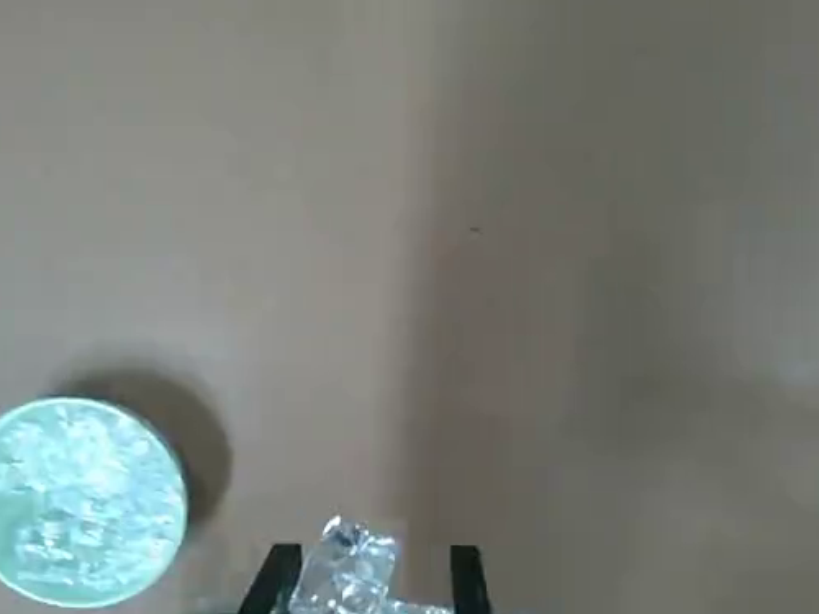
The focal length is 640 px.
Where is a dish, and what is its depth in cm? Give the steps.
Location: (72, 500)
Endpoints: (72, 398), (72, 608)
Apparent size = 608 - 398 = 210 px
Real size ≈ 13.4 cm
Distance from the camera = focal length × real size / apparent size = 640 × 13.4 / 210 = 40.8 cm
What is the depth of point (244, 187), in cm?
41.8
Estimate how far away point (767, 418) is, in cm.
46.2
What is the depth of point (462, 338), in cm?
44.0
